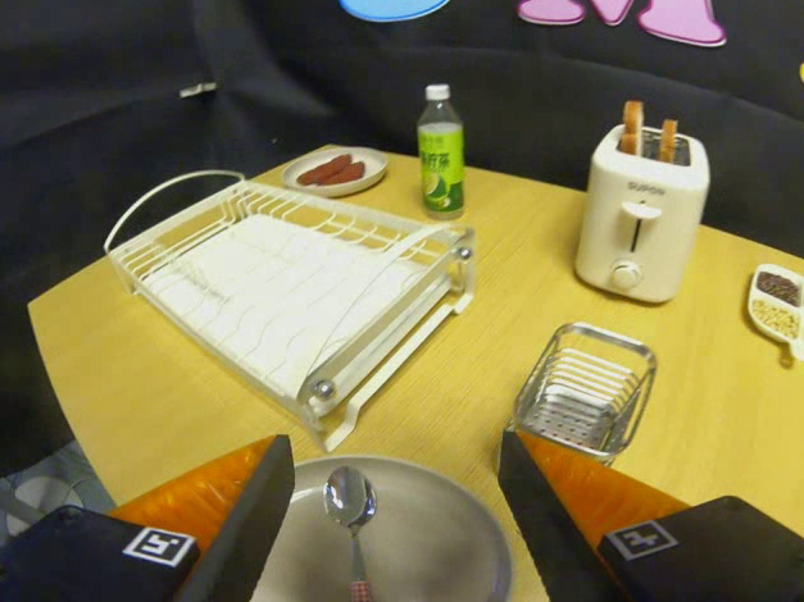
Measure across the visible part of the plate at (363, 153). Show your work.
Actual size ≈ 19.9 cm
Opposite edges: (282, 178), (387, 166)
Size in the image = sqrt((387 - 282)^2 + (178 - 166)^2) = 106 px
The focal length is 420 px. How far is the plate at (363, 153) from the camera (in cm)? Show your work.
Depth = focal length * actual size / size in the image = 420 * 19.9 / 106 = 78.8 cm
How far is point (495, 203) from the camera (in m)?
0.64
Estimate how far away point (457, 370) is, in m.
0.37
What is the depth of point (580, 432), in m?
0.28
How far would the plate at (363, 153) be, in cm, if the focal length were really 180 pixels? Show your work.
Depth = focal length * actual size / size in the image = 180 * 19.9 / 106 = 33.8 cm
